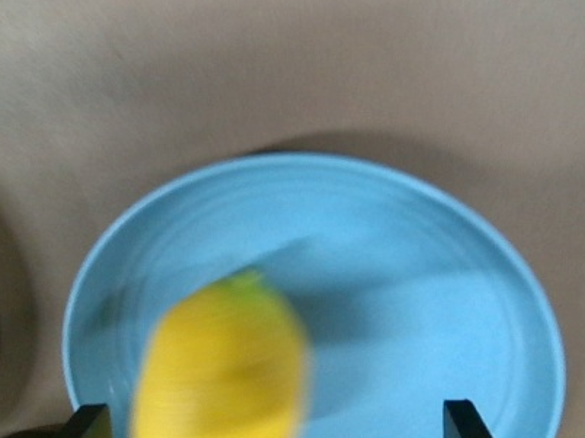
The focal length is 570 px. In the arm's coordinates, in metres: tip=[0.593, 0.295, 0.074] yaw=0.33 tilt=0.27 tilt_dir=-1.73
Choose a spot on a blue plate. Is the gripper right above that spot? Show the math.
Blue plate: pixel (430, 335)
Where the gripper would land: (308, 298)
Error right in the image ≈ 0.048 m
Error up in the image ≈ -0.013 m
Image right, in the arm's axes = (cos(yaw), sin(yaw)) = (cos(0.33), sin(0.33)) = (0.946, 0.324)
Image up, in the arm's axes = (-sin(yaw), cos(yaw)) = (-0.324, 0.946)
Move = error right × image right + error up × image up = 0.048 × (0.946, 0.324) + (-0.013) × (-0.324, 0.946) = (0.050, 0.003) m
Target = tip + move = (0.593, 0.295) + (0.050, 0.003) = (0.643, 0.298) m
Distance to move = √(0.050² + 0.003²) = 0.050 m
Lined up (within 0.02 m)? 0.050 ≥ 0.02, so no
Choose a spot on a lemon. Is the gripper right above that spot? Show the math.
Lemon: pixel (220, 395)
Where the gripper would land: (308, 298)
Error right in the image ≈ -0.022 m
Error up in the image ≈ -0.008 m
Image right, in the arm's axes = (cos(yaw), sin(yaw)) = (cos(0.33), sin(0.33)) = (0.946, 0.324)
Image up, in the arm's axes = (-sin(yaw), cos(yaw)) = (-0.324, 0.946)
Move = error right × image right + error up × image up = -0.022 × (0.946, 0.324) + (-0.008) × (-0.324, 0.946) = (-0.018, -0.015) m
Target = tip + move = (0.593, 0.295) + (-0.018, -0.015) = (0.575, 0.280) m
Distance to move = √((-0.018)² + (-0.015)²) = 0.023 m
Lined up (within 0.02 m)? 0.023 ≥ 0.02, so no
